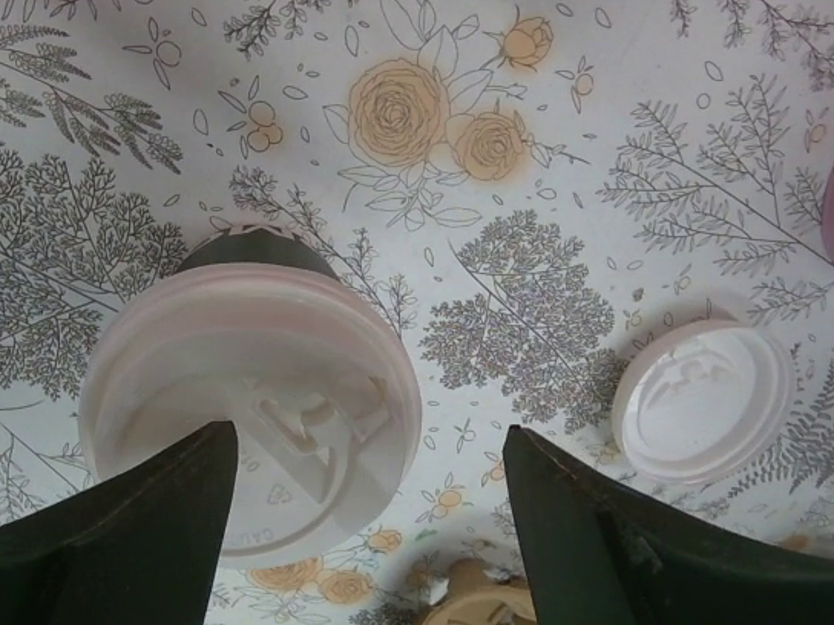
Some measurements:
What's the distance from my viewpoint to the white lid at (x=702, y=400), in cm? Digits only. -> 31.1
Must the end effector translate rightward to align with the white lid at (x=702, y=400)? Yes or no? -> yes
